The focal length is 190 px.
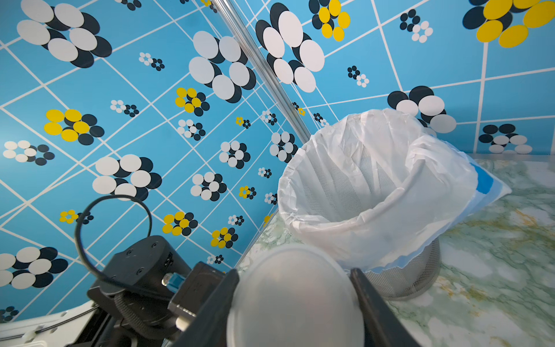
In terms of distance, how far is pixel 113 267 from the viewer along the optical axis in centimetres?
18.9

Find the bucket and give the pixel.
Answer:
[414,271]

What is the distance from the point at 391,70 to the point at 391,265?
0.44 m

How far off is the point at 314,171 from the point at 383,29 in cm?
33.9

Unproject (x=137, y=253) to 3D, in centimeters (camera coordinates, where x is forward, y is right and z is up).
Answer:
(19.5, -15.3, -7.9)

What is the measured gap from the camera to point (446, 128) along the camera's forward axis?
1.650 feet

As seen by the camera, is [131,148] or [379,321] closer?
[379,321]

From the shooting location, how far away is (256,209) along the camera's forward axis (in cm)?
78.7

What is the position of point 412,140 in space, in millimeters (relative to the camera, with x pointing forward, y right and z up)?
(277, 176, 39)

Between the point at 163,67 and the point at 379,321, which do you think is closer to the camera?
the point at 379,321

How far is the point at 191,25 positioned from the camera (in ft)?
1.95

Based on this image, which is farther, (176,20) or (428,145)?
(176,20)

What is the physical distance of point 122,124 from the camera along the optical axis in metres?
0.53

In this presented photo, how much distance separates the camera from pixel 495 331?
28.1 centimetres

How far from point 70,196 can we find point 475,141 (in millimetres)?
1021

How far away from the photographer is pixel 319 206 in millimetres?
410

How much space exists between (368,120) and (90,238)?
735 millimetres

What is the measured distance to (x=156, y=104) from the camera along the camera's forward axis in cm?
56.5
